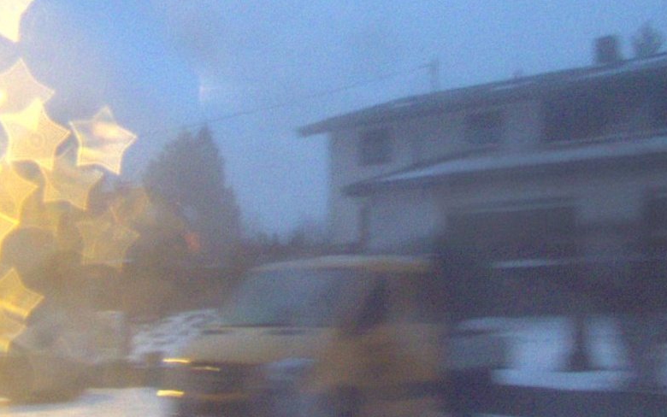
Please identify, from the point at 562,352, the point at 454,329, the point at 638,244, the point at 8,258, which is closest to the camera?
the point at 454,329

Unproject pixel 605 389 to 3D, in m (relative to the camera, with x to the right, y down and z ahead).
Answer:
(3.85, 2.47, 11.77)

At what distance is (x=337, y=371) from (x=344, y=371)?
0.14 m

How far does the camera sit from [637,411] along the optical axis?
1138cm

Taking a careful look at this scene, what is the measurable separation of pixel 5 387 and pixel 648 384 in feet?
40.1

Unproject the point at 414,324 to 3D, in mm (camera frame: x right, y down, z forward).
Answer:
(990, 1368, 10286)

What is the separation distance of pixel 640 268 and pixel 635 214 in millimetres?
754

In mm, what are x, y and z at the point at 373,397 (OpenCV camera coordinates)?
(448, 2046, 9318)

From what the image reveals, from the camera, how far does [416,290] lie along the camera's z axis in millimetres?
10898

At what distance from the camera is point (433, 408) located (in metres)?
10.4

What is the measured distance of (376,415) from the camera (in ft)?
31.1

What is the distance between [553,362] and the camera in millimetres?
15110

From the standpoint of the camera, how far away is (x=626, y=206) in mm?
11463

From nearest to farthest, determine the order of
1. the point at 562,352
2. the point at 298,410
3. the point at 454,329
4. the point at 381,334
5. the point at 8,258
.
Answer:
the point at 298,410 → the point at 381,334 → the point at 454,329 → the point at 562,352 → the point at 8,258

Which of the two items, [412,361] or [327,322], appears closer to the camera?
[327,322]

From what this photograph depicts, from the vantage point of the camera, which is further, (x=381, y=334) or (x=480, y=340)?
(x=480, y=340)

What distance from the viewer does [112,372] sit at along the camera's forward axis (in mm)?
19954

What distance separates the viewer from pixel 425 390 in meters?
10.2

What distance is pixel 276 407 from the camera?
8369mm

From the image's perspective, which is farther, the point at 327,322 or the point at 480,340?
the point at 480,340

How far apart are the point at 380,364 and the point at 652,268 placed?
426 centimetres

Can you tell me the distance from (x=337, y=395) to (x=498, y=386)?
4.27 meters

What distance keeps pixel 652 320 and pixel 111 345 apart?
42.5 feet
